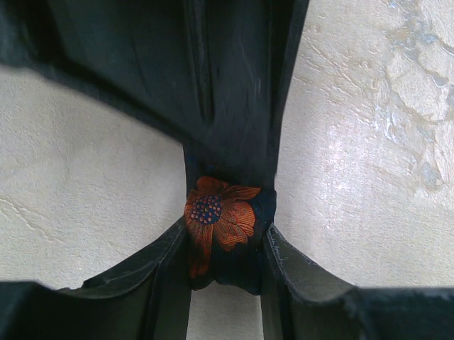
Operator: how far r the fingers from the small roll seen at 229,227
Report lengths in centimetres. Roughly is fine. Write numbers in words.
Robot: three centimetres
